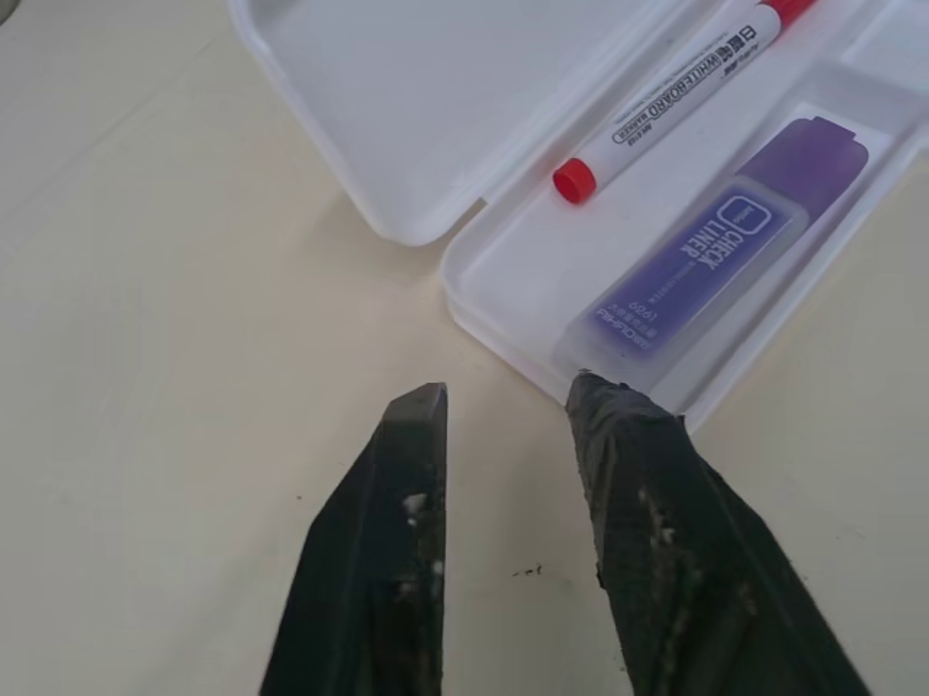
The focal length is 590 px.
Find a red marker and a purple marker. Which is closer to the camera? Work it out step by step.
Red marker: at (675, 94), depth ~ 19.5 cm
Purple marker: at (640, 326), depth ~ 15.3 cm
Depths: 15.3 < 19.5
Closer: purple marker
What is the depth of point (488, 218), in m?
0.197
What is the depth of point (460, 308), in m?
0.188
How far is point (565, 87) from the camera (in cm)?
20.2
